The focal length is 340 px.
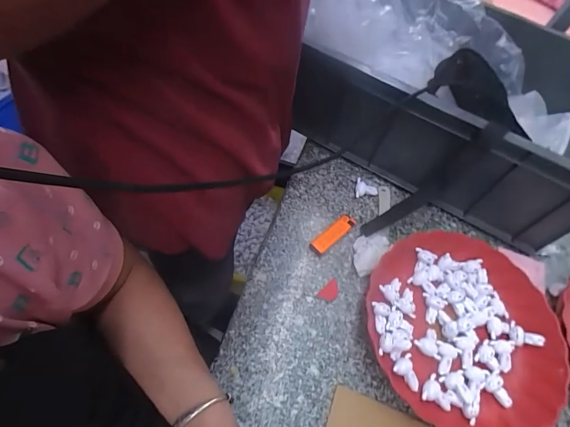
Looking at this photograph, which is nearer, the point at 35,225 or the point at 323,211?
the point at 35,225

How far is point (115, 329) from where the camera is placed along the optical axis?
33.8 centimetres

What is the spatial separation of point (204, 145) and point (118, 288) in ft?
0.545

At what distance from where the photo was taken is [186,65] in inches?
10.33

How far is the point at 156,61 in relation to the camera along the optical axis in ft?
0.812

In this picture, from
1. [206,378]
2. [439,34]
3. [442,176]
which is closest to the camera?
[206,378]

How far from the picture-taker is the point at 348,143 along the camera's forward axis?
1.874 ft

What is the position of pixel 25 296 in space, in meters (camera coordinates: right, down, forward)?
(-0.167, 0.054, 0.223)

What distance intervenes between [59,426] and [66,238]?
0.144 meters

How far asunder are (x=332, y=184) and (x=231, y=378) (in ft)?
1.060

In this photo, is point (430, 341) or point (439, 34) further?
point (439, 34)

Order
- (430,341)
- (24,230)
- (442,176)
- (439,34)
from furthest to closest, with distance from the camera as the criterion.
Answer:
(439,34)
(442,176)
(430,341)
(24,230)

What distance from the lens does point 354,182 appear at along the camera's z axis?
569 mm

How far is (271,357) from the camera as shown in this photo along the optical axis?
1.339ft

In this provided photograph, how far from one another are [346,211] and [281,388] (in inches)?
10.64

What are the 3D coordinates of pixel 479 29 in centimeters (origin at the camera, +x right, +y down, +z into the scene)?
(34.8, -33.0, 60.6)

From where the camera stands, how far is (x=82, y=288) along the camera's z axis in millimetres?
273

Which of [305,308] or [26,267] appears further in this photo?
[305,308]

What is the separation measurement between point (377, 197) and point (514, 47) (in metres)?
0.381

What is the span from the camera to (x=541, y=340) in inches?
17.06

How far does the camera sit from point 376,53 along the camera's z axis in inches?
19.75

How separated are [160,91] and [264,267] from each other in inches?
10.74

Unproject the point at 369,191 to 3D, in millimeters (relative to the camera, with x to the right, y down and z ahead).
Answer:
(137, -36, 554)
